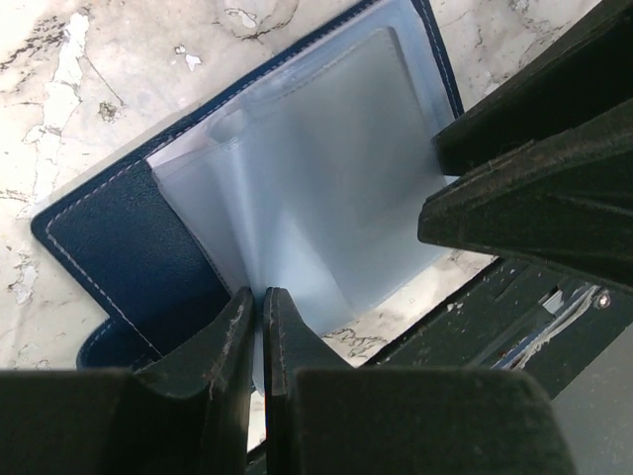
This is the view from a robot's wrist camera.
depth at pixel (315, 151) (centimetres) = 15.4
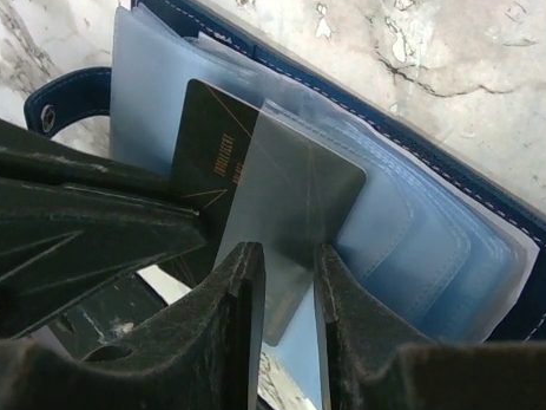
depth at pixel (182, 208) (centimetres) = 16.4
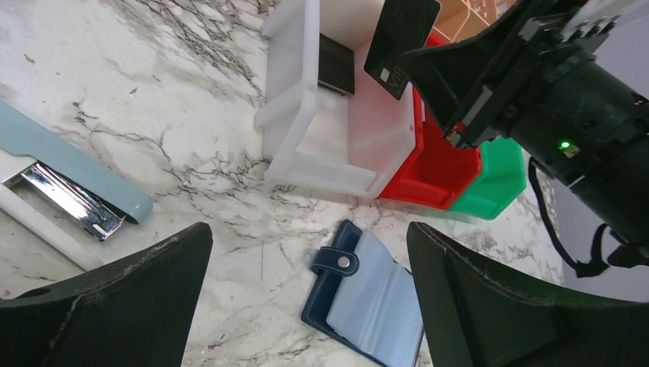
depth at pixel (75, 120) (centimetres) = 21.1
